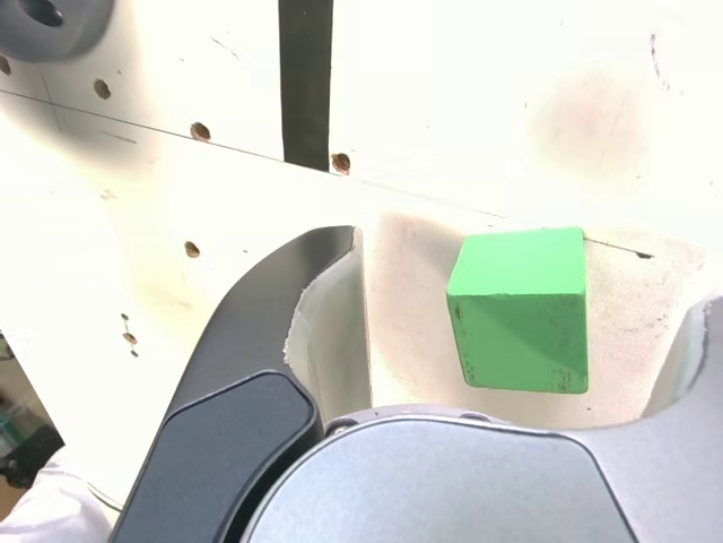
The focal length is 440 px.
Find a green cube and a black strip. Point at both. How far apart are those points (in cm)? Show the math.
Green cube: pixel (515, 287), depth ≈ 13.0 cm
Black strip: pixel (305, 19), depth ≈ 14.6 cm
Difference across the image ≈ 10.9 cm
Depth difference = 14.6 − 13.0 = 1.6 cm
Straight-line distance = √(difference across the image² + depth difference²) = √(10.9² + 1.6²) = 11.0 cm
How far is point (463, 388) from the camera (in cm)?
21.3
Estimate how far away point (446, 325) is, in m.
0.195
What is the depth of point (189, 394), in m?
0.073
